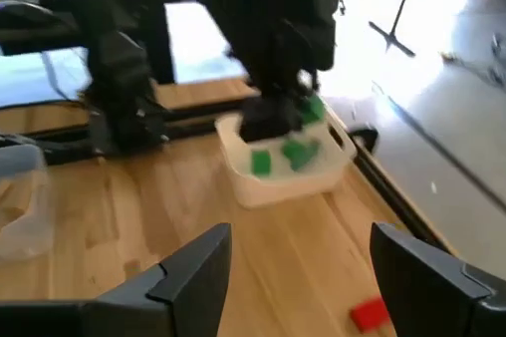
- lateral/vertical alignment correction for the red block near (x=369, y=315)
Roughly is fine. Use a full sentence.
- Relative to where the gripper currently aims, the red block near (x=369, y=315) lies 10 cm right and 24 cm down.
- Looking down the gripper's axis, how far ahead of the tips is the red block near (x=369, y=315)? Roughly is fine. Use a full sentence.
- The gripper's remaining advance to be level with the red block near (x=369, y=315) is 22 cm.
- Which is closest to the pincers, the white bin near (x=260, y=190) or the green block near (x=260, y=160)? Use a full sentence.
- Considering the white bin near (x=260, y=190) and the green block near (x=260, y=160), the one nearest the gripper tips turns out to be the white bin.
